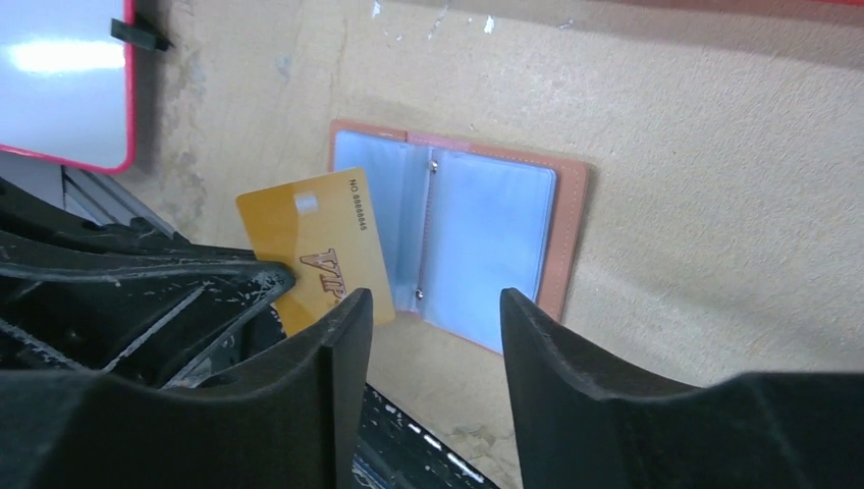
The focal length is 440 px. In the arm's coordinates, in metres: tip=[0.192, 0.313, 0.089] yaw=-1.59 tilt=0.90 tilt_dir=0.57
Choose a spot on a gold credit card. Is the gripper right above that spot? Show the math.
Gold credit card: at (313, 253)
Spot straight below the gripper: (526, 260)
Error right in the image ≈ -0.074 m
Error up in the image ≈ 0.006 m
Image right, in the arm's axes = (cos(yaw), sin(yaw)) = (cos(-1.59), sin(-1.59)) = (-0.019, -1.000)
Image up, in the arm's axes = (-sin(yaw), cos(yaw)) = (1.000, -0.019)
Move = error right · image right + error up · image up = -0.074 · (-0.019, -1.000) + 0.006 · (1.000, -0.019) = (0.007, 0.074) m
Goal = tip + move = (0.192, 0.313) + (0.007, 0.074) = (0.199, 0.387) m
Length of the move = √(0.007² + 0.074²) = 0.074 m
Lined up (within 0.02 m)? 0.074 ≥ 0.02, so no
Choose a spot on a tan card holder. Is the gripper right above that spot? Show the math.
Tan card holder: at (489, 238)
Spot straight below the gripper: (526, 260)
Error right in the image ≈ -0.019 m
Error up in the image ≈ 0.009 m
Image right, in the arm's axes = (cos(yaw), sin(yaw)) = (cos(-1.59), sin(-1.59)) = (-0.019, -1.000)
Image up, in the arm's axes = (-sin(yaw), cos(yaw)) = (1.000, -0.019)
Move = error right · image right + error up · image up = -0.019 · (-0.019, -1.000) + 0.009 · (1.000, -0.019) = (0.009, 0.019) m
Goal = tip + move = (0.192, 0.313) + (0.009, 0.019) = (0.201, 0.332) m
Length of the move = √(0.009² + 0.019²) = 0.021 m
Lined up (within 0.02 m)? 0.021 ≥ 0.02, so no
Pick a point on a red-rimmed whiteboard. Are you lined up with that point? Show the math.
Red-rimmed whiteboard: at (61, 83)
Spot straight below the gripper: (526, 260)
Error right in the image ≈ -0.385 m
Error up in the image ≈ 0.113 m
Image right, in the arm's axes = (cos(yaw), sin(yaw)) = (cos(-1.59), sin(-1.59)) = (-0.019, -1.000)
Image up, in the arm's axes = (-sin(yaw), cos(yaw)) = (1.000, -0.019)
Move = error right · image right + error up · image up = -0.385 · (-0.019, -1.000) + 0.113 · (1.000, -0.019) = (0.120, 0.383) m
Goal = tip + move = (0.192, 0.313) + (0.120, 0.383) = (0.312, 0.696) m
Length of the move = √(0.120² + 0.383²) = 0.401 m
Lined up (within 0.02 m)? 0.401 ≥ 0.02, so no
